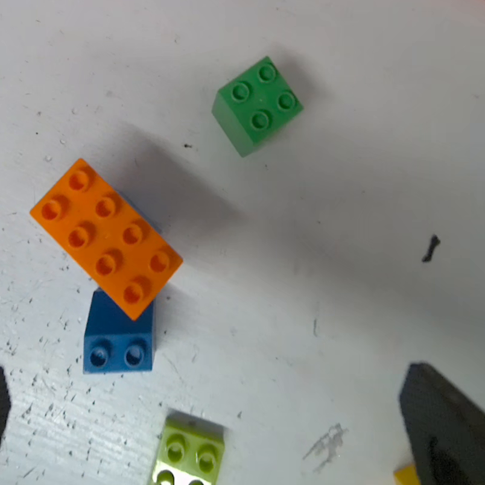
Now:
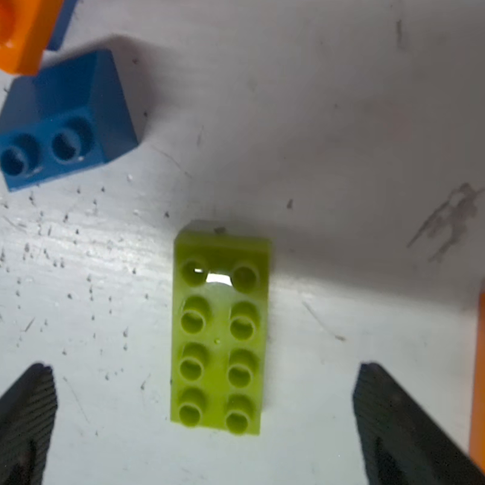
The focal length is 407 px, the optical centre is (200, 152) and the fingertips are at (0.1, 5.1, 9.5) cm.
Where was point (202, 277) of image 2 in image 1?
[178, 456]
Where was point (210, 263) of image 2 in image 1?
[185, 445]
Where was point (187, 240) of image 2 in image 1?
[171, 426]
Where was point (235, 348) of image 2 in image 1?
out of view
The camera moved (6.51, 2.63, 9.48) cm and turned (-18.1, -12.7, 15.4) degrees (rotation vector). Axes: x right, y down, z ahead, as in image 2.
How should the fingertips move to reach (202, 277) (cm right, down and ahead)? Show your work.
In image 1: (178, 456)
Lens distortion: small
Corrected for the turn = (178, 456) rotated by (18.1, 12.7, -15.4) degrees = (321, 281)
Disparity in x = 321 - 202 = 119 px
Pixels from centre = 321 - 200 = 121 px
Depth = (focal length * move right - pixels from centre * move ahead) / disparity = (407 * 6.51 - 121 * 9.48) / 119 = (2649.57 - 1147.08) / 119 = 1502.49 / 119 = 12.6 cm
Right of the camera ~ 0.1 cm
Down from the camera ~ 3.6 cm
Offset = (right, down, depth) - fingertips = (0.1, 3.6, 12.6) - (0.1, 5.1, 9.5) = (0.0, -1.5, 3.1) cm
Between the fingers? no
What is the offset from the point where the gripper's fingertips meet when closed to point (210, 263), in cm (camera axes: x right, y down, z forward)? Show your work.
In image 1: (185, 445)
Lens distortion: small
Corrected for the turn = (185, 445) rotated by (18.1, 12.7, -15.4) degrees = (325, 272)
Disparity in x = 325 - 210 = 115 px
Pixels from centre = 325 - 200 = 125 px
Depth = (focal length * move right - pixels from centre * move ahead) / disparity = (407 * 6.51 - 125 * 9.48) / 115 = (2649.57 - 1185) / 115 = 1464.57 / 115 = 12.7 cm
Right of the camera ~ 0.3 cm
Down from the camera ~ 3.2 cm
Offset = (right, down, depth) - fingertips = (0.3, 3.2, 12.7) - (0.1, 5.1, 9.5) = (0.2, -1.9, 3.2) cm
Between the fingers? no
